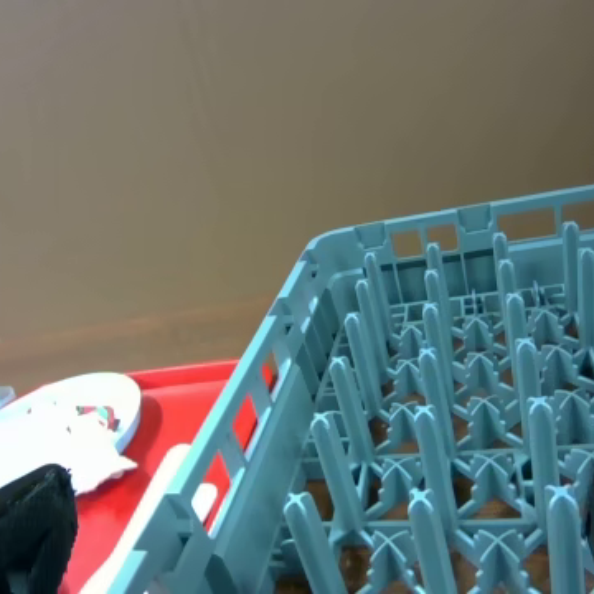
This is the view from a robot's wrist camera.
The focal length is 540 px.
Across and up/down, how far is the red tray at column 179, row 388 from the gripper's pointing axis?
left by 14.6 centimeters, down by 22.1 centimeters
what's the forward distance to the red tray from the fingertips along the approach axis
around 35.5 centimeters
